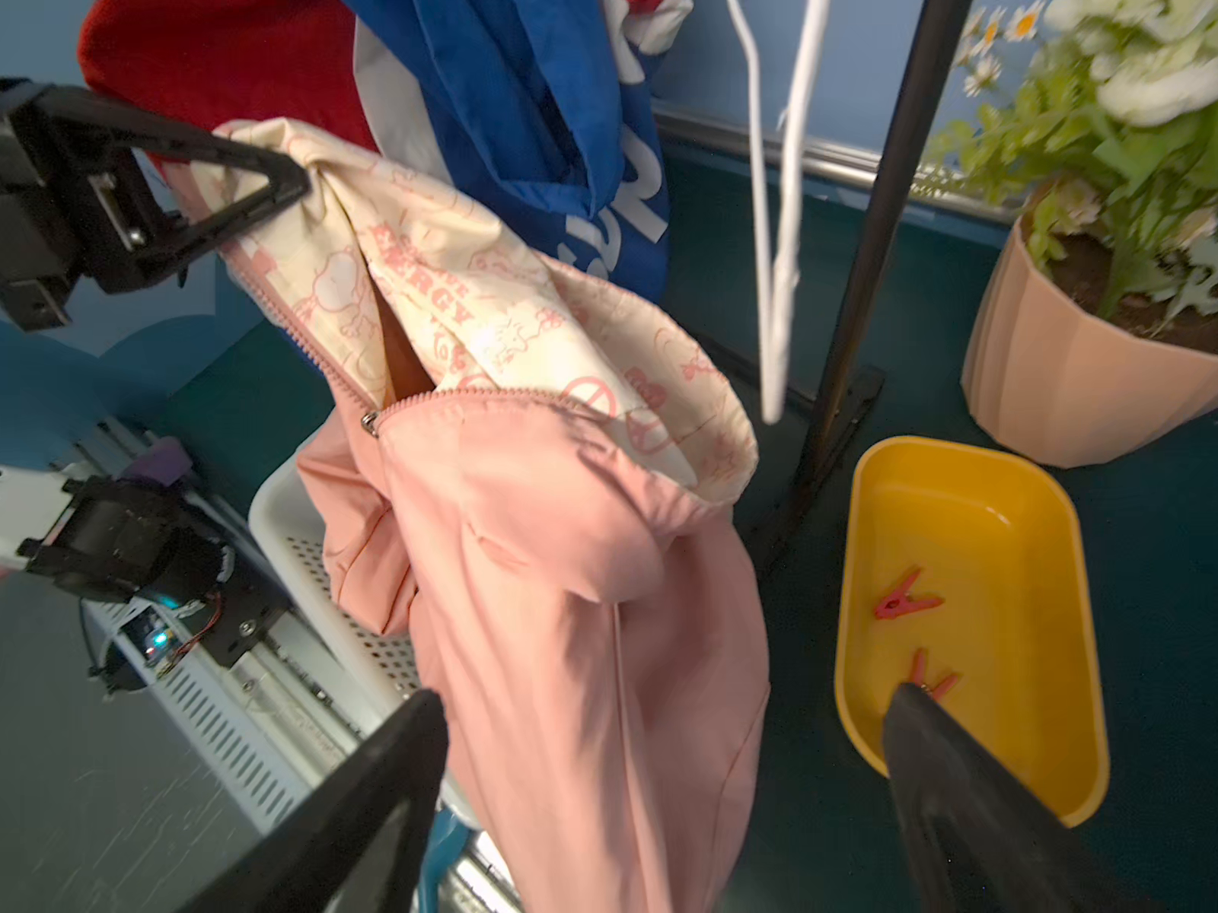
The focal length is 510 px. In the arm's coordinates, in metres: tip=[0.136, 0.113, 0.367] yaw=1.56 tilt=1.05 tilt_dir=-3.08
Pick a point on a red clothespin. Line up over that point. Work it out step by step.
Red clothespin: at (899, 603)
Spot straight below the gripper: (697, 768)
Offset right in the image ≈ 0.167 m
Offset up in the image ≈ 0.121 m
Image right, in the arm's axes = (cos(yaw), sin(yaw)) = (cos(1.56), sin(1.56)) = (0.011, 1.000)
Image up, in the arm's axes = (-sin(yaw), cos(yaw)) = (-1.000, 0.011)
Move = offset right × image right + offset up × image up = 0.167 × (0.011, 1.000) + 0.121 × (-1.000, 0.011) = (-0.119, 0.168) m
Target = tip + move = (0.136, 0.113) + (-0.119, 0.168) = (0.017, 0.281) m
Distance to move = √((-0.119)² + 0.168²) = 0.206 m
Lined up before the move (within 0.02 m)? 0.206 ≥ 0.02, so no
